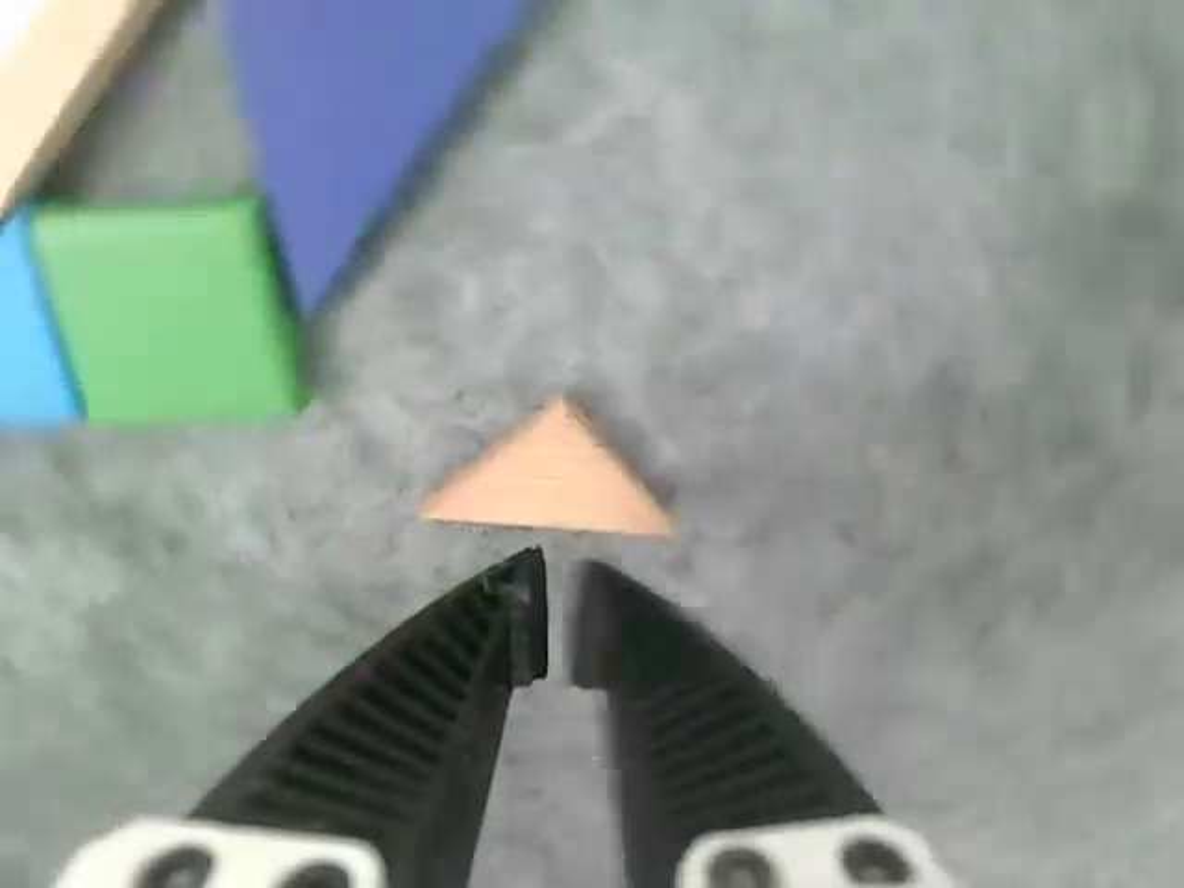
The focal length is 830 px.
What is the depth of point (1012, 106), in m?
0.141
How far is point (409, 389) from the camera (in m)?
0.152
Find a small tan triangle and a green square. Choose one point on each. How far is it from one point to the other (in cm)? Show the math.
Small tan triangle: at (552, 476), depth ≈ 15.4 cm
Green square: at (178, 324), depth ≈ 13.6 cm
Offset across the image ≈ 6.4 cm
Depth offset = 15.4 - 13.6 = 1.8 cm
Total distance = √(offset across the image² + depth offset²) = √(6.4² + 1.8²) = 6.6 cm
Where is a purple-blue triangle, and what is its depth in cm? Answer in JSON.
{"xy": [352, 84], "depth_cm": 12.4}
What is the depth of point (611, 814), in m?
0.193
